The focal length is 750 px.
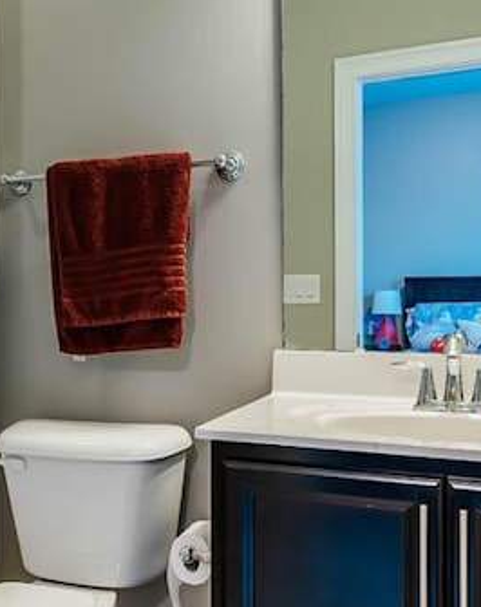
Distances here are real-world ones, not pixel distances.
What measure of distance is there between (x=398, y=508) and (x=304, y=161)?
0.87 metres

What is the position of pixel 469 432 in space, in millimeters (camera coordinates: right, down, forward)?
(410, 242, 1440)

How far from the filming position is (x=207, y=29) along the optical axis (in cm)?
189

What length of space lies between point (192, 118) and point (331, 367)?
698 mm

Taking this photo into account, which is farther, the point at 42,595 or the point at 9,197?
the point at 9,197

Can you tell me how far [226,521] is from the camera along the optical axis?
1323 millimetres

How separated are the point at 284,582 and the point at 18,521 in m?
0.75

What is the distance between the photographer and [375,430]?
1.36m

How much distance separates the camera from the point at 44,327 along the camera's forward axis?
1.98 m

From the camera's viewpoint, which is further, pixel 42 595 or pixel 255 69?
pixel 255 69

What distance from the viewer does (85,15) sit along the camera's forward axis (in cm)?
199

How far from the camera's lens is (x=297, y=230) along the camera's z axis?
71.1 inches

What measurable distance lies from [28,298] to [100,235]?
326mm

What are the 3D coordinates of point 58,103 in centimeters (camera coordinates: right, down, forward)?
(-49, -53, 200)

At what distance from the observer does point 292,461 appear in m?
1.29

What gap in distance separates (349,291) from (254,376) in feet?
0.98

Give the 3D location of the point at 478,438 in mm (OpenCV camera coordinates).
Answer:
(421, 248, 1423)

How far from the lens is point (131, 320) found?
1784 millimetres

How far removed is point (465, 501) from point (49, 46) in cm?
154

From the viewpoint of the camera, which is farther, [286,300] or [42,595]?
[286,300]

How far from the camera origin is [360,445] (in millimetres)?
1250
